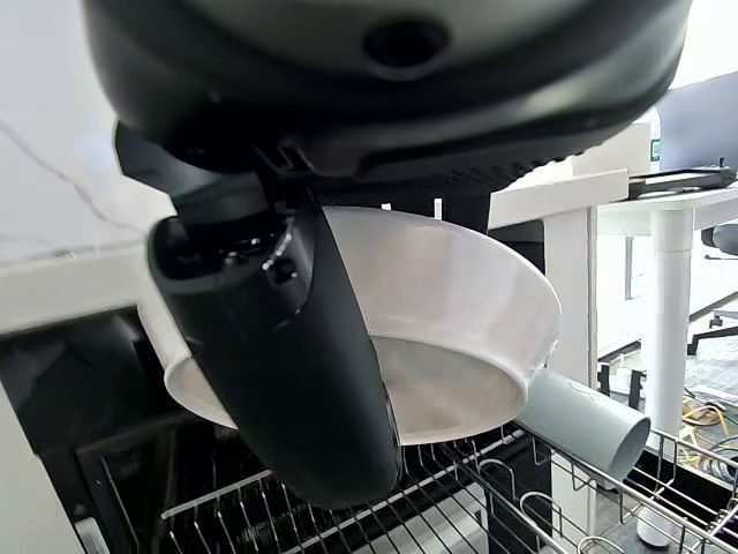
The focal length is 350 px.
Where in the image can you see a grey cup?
[584, 420]

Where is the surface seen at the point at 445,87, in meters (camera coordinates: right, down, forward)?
(0.010, -0.026, 0.045)

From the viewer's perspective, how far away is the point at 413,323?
10.9cm

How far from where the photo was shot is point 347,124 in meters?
0.049

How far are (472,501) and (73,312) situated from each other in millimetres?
462

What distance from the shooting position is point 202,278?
0.185 feet

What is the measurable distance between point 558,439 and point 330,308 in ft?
1.094

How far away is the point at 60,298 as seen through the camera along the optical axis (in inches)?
8.98

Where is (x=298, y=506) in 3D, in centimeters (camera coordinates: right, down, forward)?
(-7.1, 21.9, 35.3)

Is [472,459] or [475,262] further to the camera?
[472,459]

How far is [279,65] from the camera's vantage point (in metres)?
0.042

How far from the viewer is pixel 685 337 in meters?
0.564

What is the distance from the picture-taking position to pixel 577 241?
0.453m

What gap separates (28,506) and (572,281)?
599mm

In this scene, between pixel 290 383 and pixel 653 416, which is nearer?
pixel 290 383

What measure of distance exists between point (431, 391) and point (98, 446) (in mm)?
266

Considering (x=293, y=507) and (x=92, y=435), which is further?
(x=293, y=507)

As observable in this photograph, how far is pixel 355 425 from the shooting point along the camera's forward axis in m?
0.076
